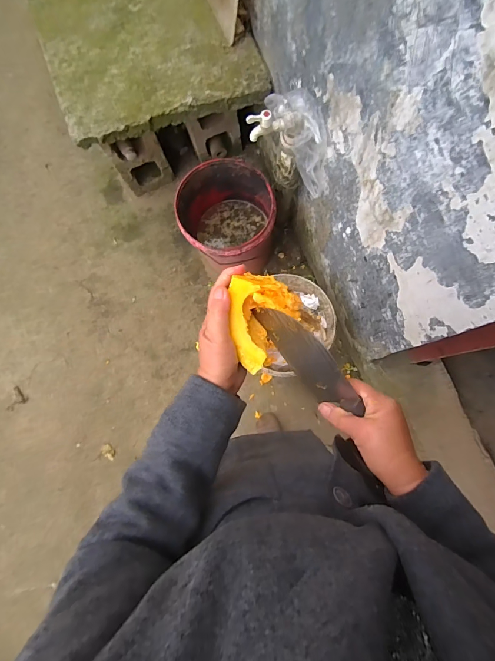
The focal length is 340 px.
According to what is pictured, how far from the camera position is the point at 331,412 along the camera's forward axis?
15.59 inches

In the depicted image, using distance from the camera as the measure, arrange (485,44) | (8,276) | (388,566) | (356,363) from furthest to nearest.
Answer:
(8,276) → (356,363) → (485,44) → (388,566)

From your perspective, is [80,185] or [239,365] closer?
[239,365]

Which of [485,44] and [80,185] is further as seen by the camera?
[80,185]

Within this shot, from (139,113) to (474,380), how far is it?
4.508ft

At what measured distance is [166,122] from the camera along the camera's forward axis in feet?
3.255

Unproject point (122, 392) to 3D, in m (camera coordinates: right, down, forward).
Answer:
(-0.475, 0.234, 1.340)

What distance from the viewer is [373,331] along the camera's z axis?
0.985m

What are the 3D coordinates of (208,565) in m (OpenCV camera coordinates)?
(-0.024, 0.149, 0.226)

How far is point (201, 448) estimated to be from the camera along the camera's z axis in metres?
0.364

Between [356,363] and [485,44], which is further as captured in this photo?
[356,363]

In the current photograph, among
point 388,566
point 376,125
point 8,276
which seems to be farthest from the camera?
point 8,276

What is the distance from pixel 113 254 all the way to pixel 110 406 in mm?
593

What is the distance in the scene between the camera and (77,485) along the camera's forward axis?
127.6 centimetres

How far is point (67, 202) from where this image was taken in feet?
4.535

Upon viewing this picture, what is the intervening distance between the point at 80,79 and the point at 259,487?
1.196 metres

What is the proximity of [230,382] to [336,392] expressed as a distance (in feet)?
0.422

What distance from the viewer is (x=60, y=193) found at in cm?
138.8

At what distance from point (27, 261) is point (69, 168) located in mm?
419

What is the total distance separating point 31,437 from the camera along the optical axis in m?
1.340

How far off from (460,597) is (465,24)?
0.557 metres

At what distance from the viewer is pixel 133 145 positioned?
1182 mm

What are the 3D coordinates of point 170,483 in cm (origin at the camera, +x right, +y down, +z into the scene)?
(-7.6, 15.3, 35.5)
